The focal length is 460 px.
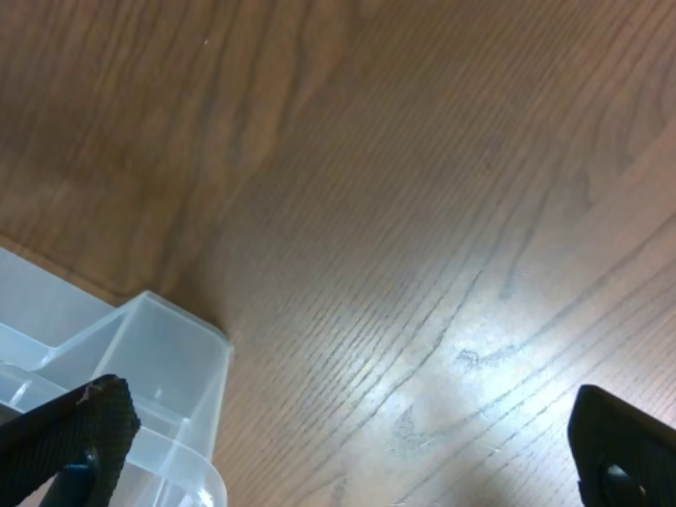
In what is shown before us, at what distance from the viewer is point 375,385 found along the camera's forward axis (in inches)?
12.49

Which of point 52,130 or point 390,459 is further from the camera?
point 390,459

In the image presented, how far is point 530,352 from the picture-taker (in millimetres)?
314

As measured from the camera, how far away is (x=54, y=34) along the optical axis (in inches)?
9.80

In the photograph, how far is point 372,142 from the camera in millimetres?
270

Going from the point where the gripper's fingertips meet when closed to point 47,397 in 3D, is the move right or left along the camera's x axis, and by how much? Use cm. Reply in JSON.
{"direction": "left", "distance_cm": 10.6}

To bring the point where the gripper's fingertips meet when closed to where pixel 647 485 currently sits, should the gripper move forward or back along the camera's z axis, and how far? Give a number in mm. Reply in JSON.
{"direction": "back", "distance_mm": 22}

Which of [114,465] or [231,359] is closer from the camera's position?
[114,465]

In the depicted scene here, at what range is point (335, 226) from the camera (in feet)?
0.932

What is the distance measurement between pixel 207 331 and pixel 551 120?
0.826ft

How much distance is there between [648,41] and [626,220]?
10.6 cm

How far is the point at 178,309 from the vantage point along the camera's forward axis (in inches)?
11.71

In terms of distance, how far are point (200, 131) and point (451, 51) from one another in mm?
151

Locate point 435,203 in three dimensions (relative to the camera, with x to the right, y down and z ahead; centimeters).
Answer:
(6.1, -3.1, 28.2)

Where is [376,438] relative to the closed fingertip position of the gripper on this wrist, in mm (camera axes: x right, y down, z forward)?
(27, 100, 235)

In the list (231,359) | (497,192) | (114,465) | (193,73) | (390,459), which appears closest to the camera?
(114,465)

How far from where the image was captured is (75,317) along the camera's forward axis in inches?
11.64

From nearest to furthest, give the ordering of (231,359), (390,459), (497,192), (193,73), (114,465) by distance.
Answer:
1. (114,465)
2. (193,73)
3. (497,192)
4. (231,359)
5. (390,459)

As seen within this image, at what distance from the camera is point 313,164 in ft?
0.894

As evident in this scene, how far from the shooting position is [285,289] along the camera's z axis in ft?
0.967

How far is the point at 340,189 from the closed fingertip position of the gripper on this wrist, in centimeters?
19.7

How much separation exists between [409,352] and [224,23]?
231 millimetres

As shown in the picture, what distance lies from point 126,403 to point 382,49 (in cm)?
22.7

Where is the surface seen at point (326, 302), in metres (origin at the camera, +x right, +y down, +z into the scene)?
(-0.008, 0.032, 0.298)

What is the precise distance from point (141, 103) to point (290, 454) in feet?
0.834

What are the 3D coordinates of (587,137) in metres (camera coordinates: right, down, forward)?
(0.152, -0.070, 0.273)
